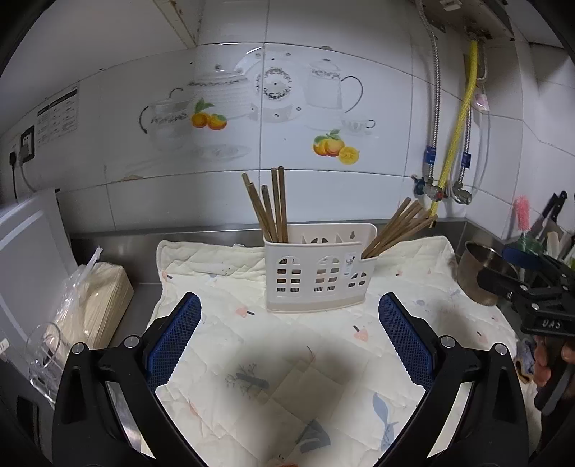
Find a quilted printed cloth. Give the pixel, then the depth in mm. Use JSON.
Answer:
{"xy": [287, 359], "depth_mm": 286}

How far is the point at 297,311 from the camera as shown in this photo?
37.5 cm

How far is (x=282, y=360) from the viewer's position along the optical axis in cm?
28.3

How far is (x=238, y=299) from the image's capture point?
1.271 feet

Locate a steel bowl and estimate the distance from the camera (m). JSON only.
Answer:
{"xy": [478, 269], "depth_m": 0.356}

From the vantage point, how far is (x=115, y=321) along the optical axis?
0.936 ft

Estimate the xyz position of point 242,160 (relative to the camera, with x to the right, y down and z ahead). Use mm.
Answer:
(-85, -130, 381)

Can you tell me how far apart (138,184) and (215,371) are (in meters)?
0.359

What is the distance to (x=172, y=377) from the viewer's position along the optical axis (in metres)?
0.228

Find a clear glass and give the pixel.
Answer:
(45, 345)

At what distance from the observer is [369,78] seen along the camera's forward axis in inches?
13.66

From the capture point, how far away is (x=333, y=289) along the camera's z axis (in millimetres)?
363

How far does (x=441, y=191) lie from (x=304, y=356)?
0.441 meters

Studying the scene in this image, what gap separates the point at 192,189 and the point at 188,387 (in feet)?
1.101

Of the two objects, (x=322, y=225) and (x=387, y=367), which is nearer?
(x=387, y=367)

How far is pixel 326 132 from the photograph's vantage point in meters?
0.386

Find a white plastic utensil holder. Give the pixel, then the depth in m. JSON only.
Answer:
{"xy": [318, 272], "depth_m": 0.341}

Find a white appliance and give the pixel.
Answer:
(28, 244)

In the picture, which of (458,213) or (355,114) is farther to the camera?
(458,213)

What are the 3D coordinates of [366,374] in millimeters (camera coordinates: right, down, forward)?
(110, 205, 257)

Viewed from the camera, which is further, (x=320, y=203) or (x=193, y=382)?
(x=320, y=203)

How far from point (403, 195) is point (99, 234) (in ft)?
2.359
